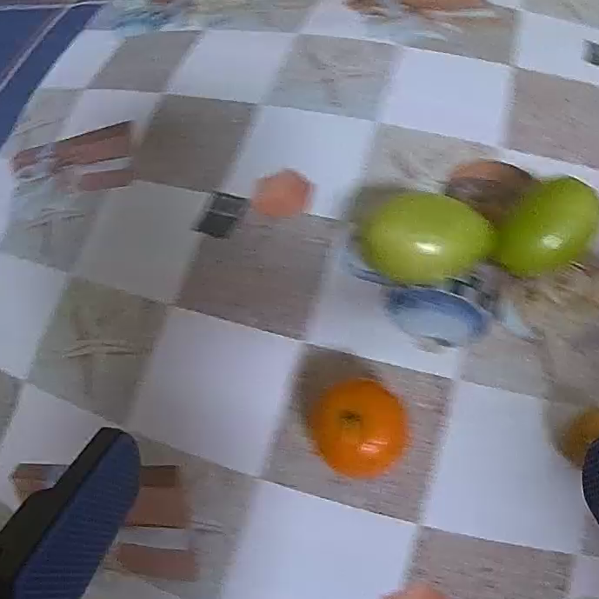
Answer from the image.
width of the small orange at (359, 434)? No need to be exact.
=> 3cm
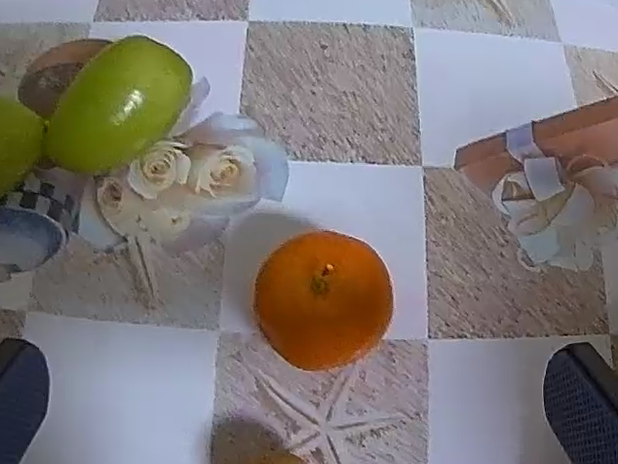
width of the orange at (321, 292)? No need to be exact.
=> 4cm
